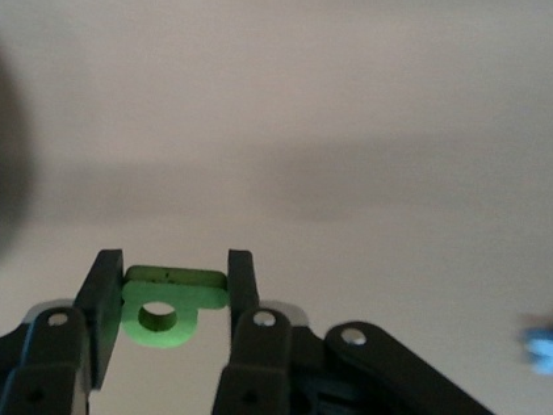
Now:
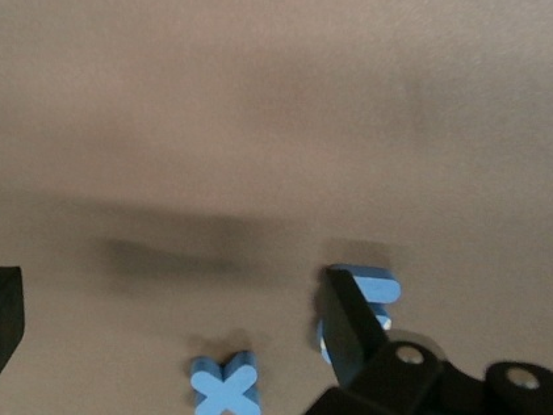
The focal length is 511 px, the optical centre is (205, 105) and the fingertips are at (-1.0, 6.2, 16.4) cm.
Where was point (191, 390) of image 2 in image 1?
[527, 352]
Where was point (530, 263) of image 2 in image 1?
out of view
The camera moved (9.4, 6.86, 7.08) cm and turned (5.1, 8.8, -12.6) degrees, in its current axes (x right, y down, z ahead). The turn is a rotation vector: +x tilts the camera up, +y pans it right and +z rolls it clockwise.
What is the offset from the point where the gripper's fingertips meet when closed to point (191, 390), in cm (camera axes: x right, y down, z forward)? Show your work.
Match in image 1: (527, 352)
Lens distortion: small
Without the rotation = (527, 352) rotated by (-5.1, -8.8, 12.6) degrees = (377, 446)
Parallax in x = 377 - 191 = 186 px
Pixels from centre = 377 - 205 = 172 px
Depth = (focal length * move right - pixels from centre * move ahead) / parallax = (511 * 9.4 - 172 * 7.08) / 186 = (4803.4 - 1217.76) / 186 = 3585.64 / 186 = 19.3 cm
Right of the camera = (x - centre x) * depth / focal length = (191 - 205) * 19.3 / 511 = -0.5 cm
Down from the camera = (y - centre y) * depth / focal length = (390 - 105) * 19.3 / 511 = 10.8 cm
Offset = (right, down, depth) - fingertips = (-0.5, 10.8, 19.3) - (-1.0, 6.2, 16.4) = (0.5, 4.6, 2.9) cm
Would the fingertips close on that exact spot? no
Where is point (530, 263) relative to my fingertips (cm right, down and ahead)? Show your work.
Match in image 1: out of view, so can't triangulate
Depth: about 18.0 cm
Right of the camera: about 11.6 cm
Down from the camera: about 5.6 cm
Offset = (right, down, depth) - fingertips = (11.6, 5.6, 18.0) - (-1.0, 6.2, 16.4) = (12.6, -0.6, 1.6) cm
Would the fingertips close on that exact spot? no
